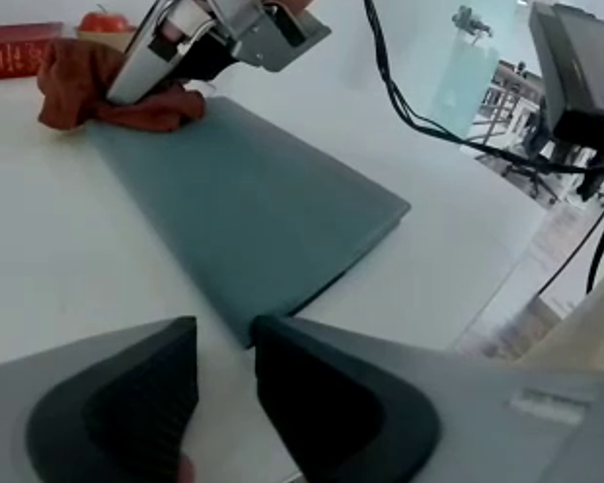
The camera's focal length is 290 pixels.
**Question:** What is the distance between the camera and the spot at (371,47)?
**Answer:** It's about 30 in away.

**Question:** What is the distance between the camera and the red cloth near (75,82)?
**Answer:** It's about 6 in away.

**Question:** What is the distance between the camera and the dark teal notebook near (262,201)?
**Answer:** It's about 7 in away.

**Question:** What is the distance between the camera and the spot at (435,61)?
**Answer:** It's about 38 in away.

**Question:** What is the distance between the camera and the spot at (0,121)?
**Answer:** It's about 6 in away.

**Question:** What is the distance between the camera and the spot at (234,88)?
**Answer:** It's about 14 in away.

